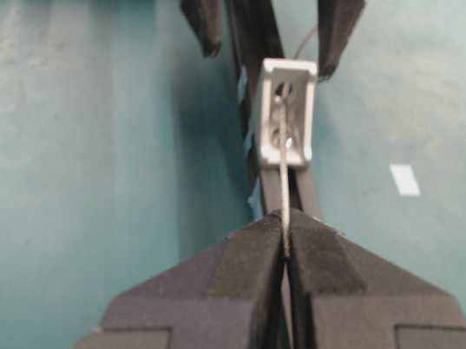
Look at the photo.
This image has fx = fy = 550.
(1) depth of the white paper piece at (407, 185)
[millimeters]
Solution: About 257 millimeters
